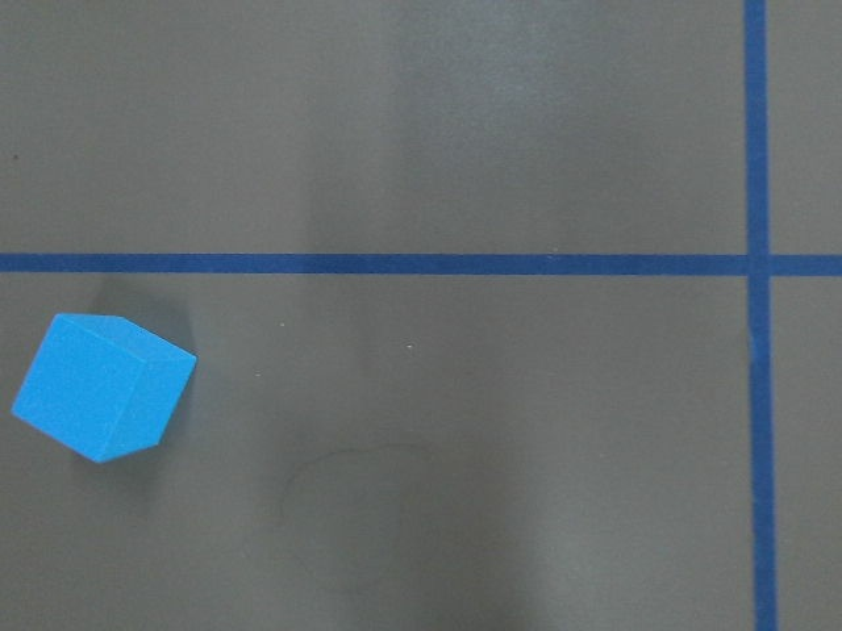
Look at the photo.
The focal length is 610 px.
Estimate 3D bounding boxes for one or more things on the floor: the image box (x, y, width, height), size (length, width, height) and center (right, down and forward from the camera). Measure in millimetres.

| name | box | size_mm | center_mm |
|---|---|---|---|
| blue cube | [12, 314, 184, 149] | [55, 51, 58] | [-150, 33, 302] |

